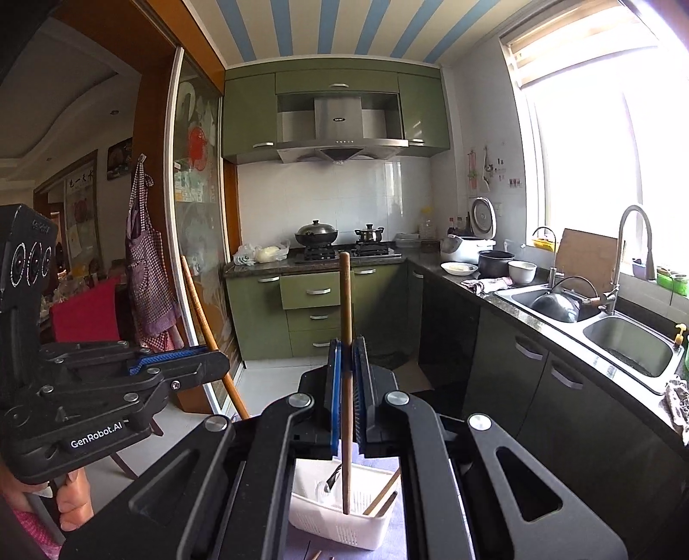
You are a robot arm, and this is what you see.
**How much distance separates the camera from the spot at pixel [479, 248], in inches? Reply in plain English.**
The camera is separated from the spot at pixel [479, 248] by 53.1 inches.

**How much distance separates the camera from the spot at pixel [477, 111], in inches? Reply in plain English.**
The camera is separated from the spot at pixel [477, 111] by 55.8 inches.

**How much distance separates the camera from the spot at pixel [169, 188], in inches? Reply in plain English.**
The camera is separated from the spot at pixel [169, 188] by 38.2 inches.

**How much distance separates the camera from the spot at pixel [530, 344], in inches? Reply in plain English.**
The camera is separated from the spot at pixel [530, 344] by 26.0 inches.

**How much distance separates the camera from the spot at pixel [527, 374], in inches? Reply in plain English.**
The camera is separated from the spot at pixel [527, 374] by 26.3 inches.

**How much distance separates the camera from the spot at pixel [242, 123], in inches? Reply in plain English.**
The camera is separated from the spot at pixel [242, 123] by 62.2 inches.

